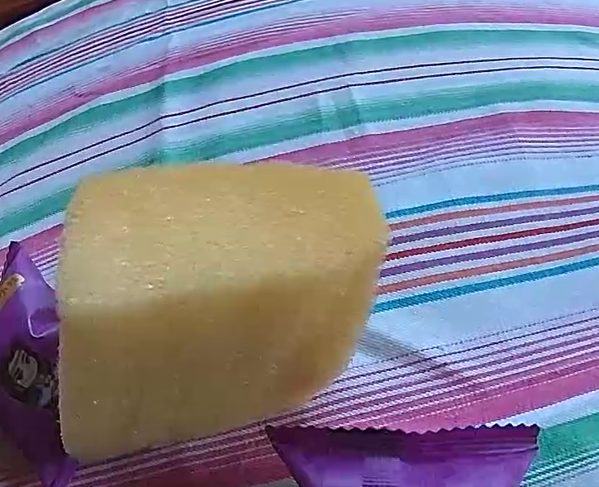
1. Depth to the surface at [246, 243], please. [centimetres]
Its depth is about 9.9 cm.
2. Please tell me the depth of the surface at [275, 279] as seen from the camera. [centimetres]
9.8 cm from the camera.
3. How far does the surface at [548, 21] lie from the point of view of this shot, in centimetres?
Estimated at 24.8 cm.
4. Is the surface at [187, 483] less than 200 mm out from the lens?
Yes.
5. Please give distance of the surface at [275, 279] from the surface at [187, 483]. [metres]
Around 0.077 m.
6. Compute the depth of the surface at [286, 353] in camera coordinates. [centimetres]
About 10.6 cm from the camera.
